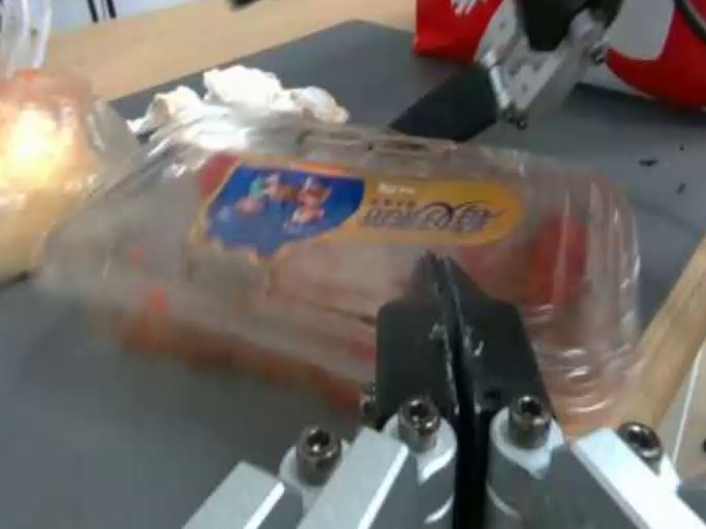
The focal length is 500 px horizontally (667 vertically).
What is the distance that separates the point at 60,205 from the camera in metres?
0.24

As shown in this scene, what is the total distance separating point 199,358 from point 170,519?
5.5cm

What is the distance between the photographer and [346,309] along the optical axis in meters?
0.17

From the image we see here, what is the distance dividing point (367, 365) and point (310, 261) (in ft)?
0.12

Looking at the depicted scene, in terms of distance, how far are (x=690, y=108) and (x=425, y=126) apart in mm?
225

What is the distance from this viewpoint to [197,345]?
0.19 meters

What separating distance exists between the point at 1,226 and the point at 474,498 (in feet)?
0.71

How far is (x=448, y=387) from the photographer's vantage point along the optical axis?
0.10 metres

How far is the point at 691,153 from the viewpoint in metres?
0.28

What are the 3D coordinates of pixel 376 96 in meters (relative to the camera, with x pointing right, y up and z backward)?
(0.018, 0.095, -0.378)

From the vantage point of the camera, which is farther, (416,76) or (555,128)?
(416,76)

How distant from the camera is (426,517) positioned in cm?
8.9

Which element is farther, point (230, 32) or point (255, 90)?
point (230, 32)

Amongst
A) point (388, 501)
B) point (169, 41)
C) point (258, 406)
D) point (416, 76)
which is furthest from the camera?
point (169, 41)

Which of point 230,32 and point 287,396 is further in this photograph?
point 230,32

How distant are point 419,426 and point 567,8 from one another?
0.12m

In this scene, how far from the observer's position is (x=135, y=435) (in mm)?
172

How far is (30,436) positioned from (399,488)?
0.494 feet

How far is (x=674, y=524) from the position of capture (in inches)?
2.50

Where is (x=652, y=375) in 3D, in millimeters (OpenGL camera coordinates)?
(109, -30, -172)

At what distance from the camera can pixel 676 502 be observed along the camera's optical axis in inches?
2.62

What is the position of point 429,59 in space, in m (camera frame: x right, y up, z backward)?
(0.068, 0.135, -0.439)

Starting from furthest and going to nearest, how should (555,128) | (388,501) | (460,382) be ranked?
(555,128), (460,382), (388,501)
